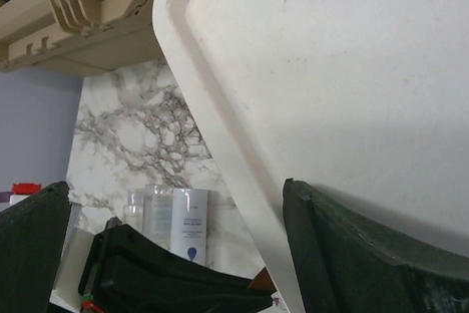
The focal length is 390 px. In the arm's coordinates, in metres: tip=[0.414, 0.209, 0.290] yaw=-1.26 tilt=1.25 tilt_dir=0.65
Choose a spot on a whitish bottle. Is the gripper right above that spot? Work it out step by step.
Whitish bottle: pixel (189, 223)
Spot straight below the gripper: (233, 195)
Offset right in the picture ~ -0.243 m
Offset up in the picture ~ -0.002 m
Picture right, in the arm's axes = (cos(yaw), sin(yaw)) = (cos(-1.26), sin(-1.26)) = (0.306, -0.952)
Picture up, in the arm's axes = (-sin(yaw), cos(yaw)) = (0.952, 0.306)
Move = offset right * picture right + offset up * picture up = -0.243 * (0.306, -0.952) + (-0.002) * (0.952, 0.306) = (-0.076, 0.231) m
New position = tip + move = (0.414, 0.209) + (-0.076, 0.231) = (0.338, 0.440) m
Distance to move = sqrt((-0.076)**2 + 0.231**2) = 0.243 m
Lined up (within 0.02 m)? 0.243 >= 0.02, so no
